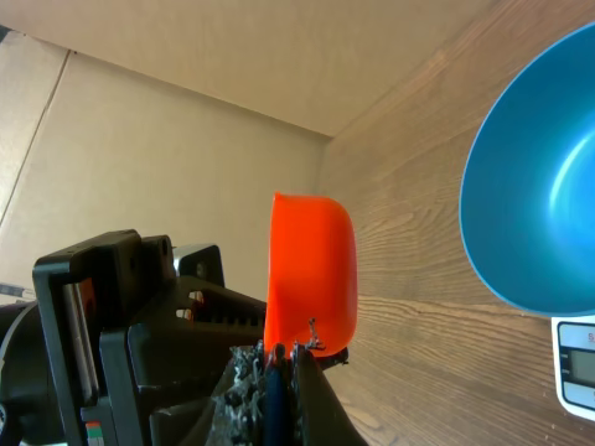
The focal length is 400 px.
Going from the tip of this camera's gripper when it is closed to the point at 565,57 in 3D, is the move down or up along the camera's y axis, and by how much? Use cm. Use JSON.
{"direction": "up", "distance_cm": 13.8}

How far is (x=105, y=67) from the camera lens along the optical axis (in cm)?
90.1

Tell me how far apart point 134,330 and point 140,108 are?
901 millimetres

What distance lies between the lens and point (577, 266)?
10.76 inches

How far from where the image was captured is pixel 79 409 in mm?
129

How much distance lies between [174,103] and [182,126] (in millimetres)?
58

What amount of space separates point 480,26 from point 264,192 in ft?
1.966

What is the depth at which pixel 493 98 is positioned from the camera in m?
0.457

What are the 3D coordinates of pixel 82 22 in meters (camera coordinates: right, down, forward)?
(-0.380, -0.353, 0.693)

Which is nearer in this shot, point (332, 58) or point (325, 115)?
point (332, 58)

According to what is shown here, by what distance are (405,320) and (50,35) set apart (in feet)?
2.657

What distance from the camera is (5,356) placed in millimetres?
136

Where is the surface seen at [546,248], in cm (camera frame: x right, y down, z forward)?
(17.7, 1.8, 29.1)

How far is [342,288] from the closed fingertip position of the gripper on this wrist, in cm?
3.8

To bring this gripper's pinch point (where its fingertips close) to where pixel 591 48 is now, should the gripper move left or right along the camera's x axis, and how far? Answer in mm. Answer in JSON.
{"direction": "right", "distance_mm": 177}

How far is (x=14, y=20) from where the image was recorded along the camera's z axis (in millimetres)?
722

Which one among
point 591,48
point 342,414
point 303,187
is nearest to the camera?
point 342,414

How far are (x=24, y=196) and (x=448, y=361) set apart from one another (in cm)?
89.0

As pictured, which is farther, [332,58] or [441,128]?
[332,58]

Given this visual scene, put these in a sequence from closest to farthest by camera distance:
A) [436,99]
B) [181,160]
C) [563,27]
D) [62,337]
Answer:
[62,337], [563,27], [436,99], [181,160]

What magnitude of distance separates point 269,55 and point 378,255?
1.266ft

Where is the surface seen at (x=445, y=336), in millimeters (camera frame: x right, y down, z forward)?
(162, 124, 445)

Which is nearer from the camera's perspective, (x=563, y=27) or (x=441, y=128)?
(x=563, y=27)

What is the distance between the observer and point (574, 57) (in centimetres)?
25.2

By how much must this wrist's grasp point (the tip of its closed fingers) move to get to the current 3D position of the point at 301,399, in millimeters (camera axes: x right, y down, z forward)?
(3, -5, -28)

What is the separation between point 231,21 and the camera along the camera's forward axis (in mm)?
626

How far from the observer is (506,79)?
444mm
